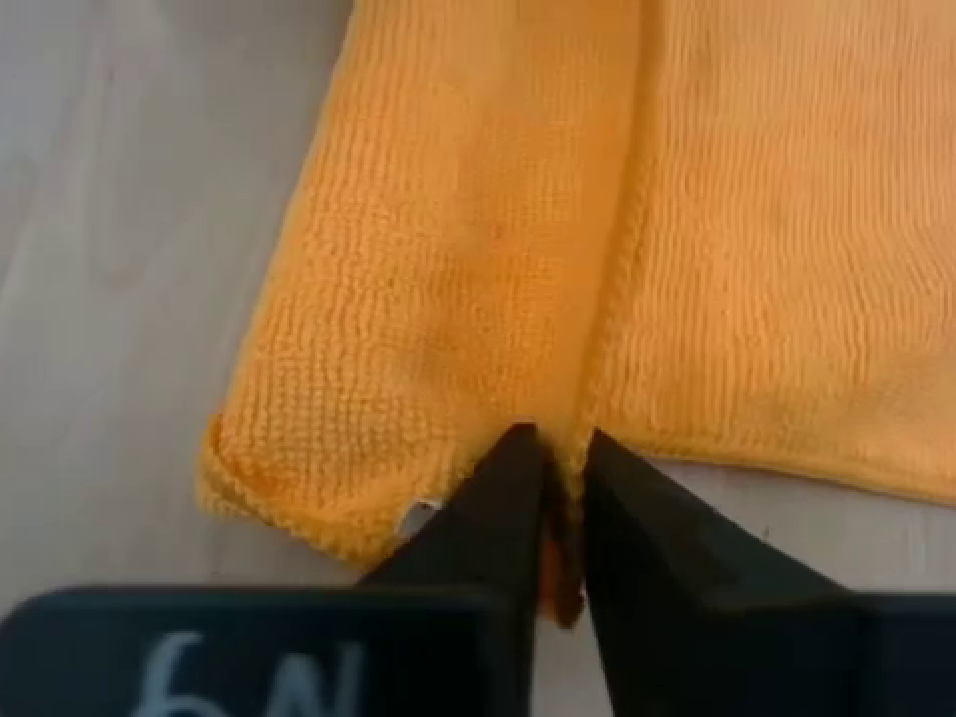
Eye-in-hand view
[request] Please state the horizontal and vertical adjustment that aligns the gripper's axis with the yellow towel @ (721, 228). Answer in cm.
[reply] In the wrist camera view, aligning the jaws with the yellow towel takes a move of 3.7 centimetres right and 3.4 centimetres up.
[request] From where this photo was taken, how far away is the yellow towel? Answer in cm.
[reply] The depth at the yellow towel is 13.6 centimetres.
